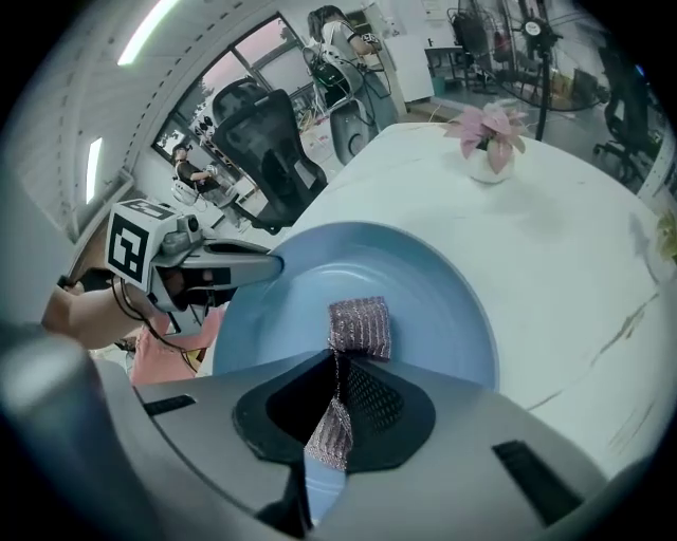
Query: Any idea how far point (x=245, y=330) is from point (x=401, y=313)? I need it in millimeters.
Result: Best guess: 179 millimeters.
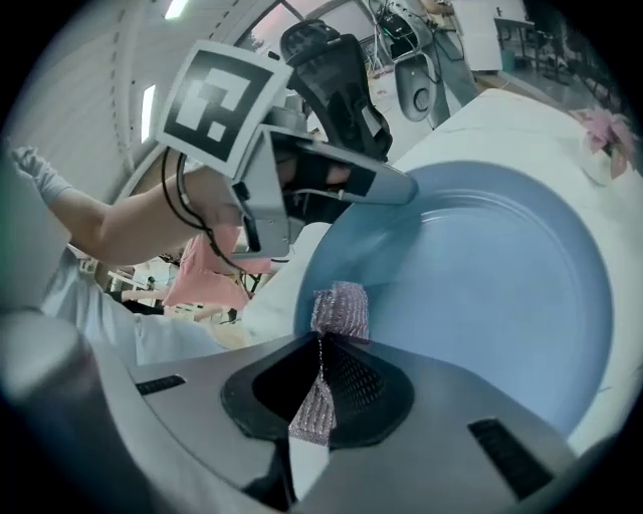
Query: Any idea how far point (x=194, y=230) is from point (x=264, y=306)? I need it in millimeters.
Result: Best guess: 141 millimeters.
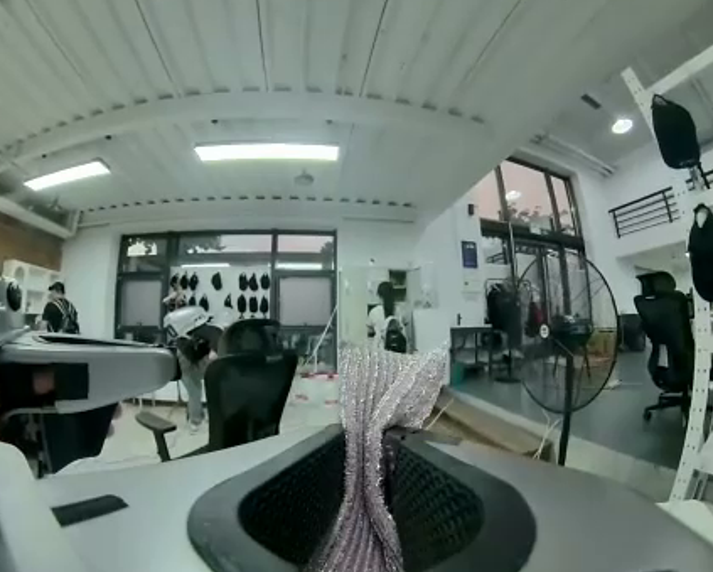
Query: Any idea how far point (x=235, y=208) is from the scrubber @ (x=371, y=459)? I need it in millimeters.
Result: Best guess: 3835 millimeters.
